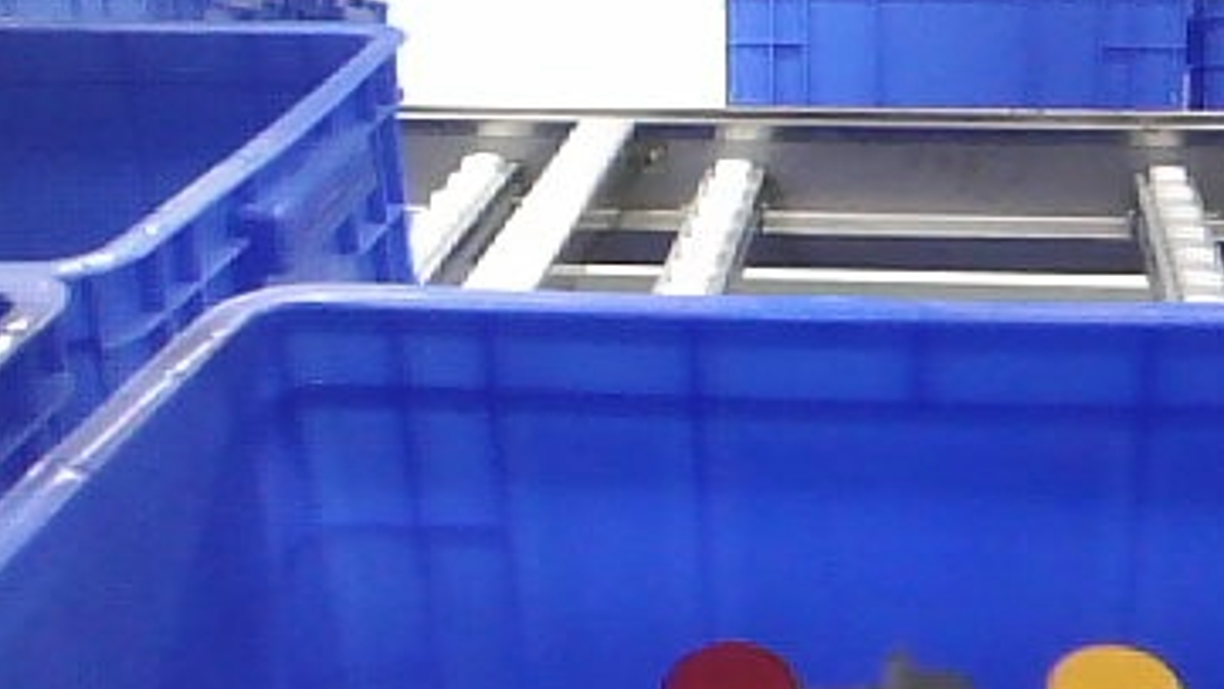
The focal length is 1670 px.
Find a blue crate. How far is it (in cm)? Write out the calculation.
Pixel: (832, 32)
Endpoints: (730, 30), (1185, 30)
Size in pixels = 1185 - 730 = 455 px
True size ≈ 41.5 cm
Distance from the camera = focal length · true size / size in pixels = 1670 · 41.5 / 455 = 152.3 cm
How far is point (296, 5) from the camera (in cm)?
186.3
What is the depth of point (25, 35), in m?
0.83
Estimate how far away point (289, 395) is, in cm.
52.2
